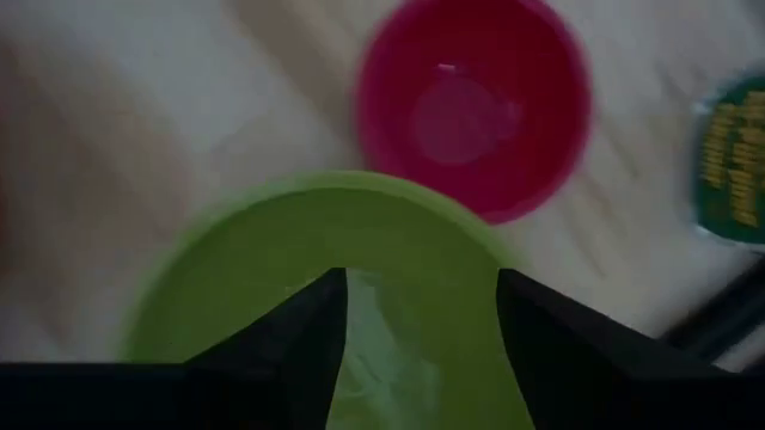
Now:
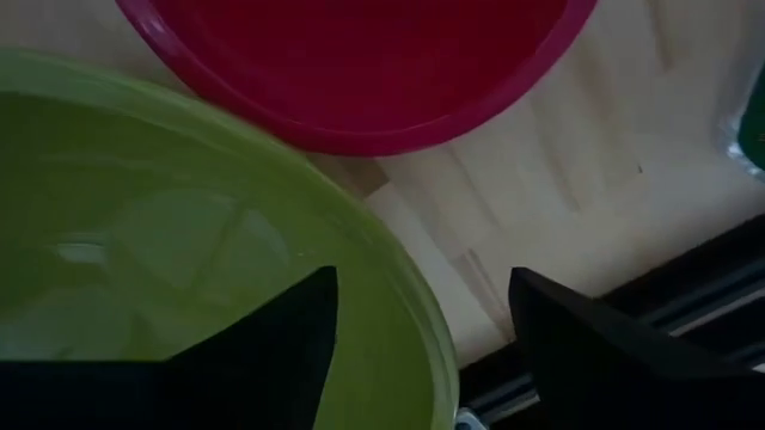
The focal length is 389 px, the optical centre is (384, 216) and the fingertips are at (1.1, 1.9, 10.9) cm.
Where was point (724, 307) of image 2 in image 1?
[738, 345]
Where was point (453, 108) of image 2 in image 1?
[530, 193]
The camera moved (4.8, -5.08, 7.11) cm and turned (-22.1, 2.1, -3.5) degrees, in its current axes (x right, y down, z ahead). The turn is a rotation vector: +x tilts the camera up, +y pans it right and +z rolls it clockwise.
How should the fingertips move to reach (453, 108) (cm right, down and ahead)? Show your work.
Match in image 1: (530, 193)
Lens distortion: small
Without the rotation = (530, 193) rotated by (22.1, -2.1, 3.5) degrees = (534, 42)
Parallax in x = 534 - 453 = 81 px
Pixels from centre = 534 - 384 = 150 px
Depth = (focal length * move right - pixels from centre * move ahead) / parallax = (389 * 4.8 - 150 * 7.11) / 81 = (1867.2 - 1066.5) / 81 = 800.7 / 81 = 9.9 cm
Right of the camera = (x - centre x) * depth / focal length = (453 - 384) * 9.9 / 389 = 1.8 cm
Down from the camera = (y - centre y) * depth / focal length = (108 - 216) * 9.9 / 389 = -2.7 cm
Offset = (right, down, depth) - fingertips = (1.8, -2.7, 9.9) - (1.1, 1.9, 10.9) = (0.7, -4.6, -1.0) cm
Would closing now pinch that exact spot? no
